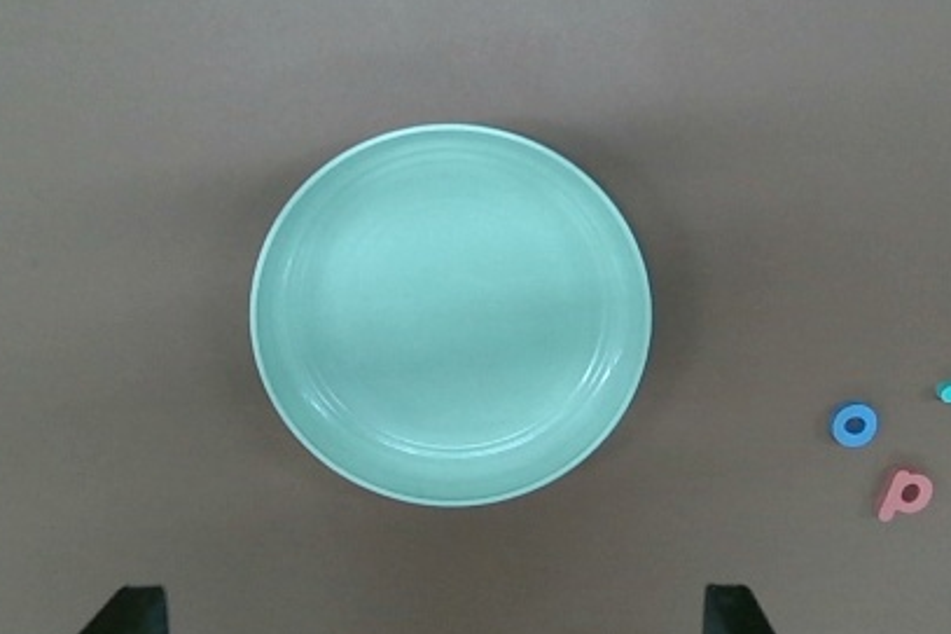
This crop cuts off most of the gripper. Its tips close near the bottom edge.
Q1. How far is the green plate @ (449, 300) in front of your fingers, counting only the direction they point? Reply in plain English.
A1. Measured along the approach axis, the fingertips are short of the green plate by 30.5cm.

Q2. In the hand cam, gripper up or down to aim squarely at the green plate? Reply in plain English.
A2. The gripper, to aim squarely at the green plate, must move in the image up.

